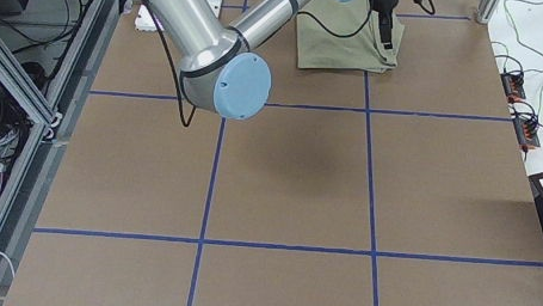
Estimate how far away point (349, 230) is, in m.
1.04
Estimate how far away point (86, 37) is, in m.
2.47
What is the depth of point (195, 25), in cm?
70.0
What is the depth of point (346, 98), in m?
1.27
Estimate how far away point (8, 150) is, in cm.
198.8
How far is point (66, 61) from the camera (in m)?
2.30
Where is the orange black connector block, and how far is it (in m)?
(512, 81), 1.381 m
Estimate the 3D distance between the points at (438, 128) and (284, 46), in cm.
52.4
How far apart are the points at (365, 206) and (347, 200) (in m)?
0.04
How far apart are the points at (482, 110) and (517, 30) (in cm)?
51.9
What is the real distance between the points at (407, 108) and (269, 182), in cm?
45.1
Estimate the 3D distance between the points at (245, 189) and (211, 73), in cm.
45.2
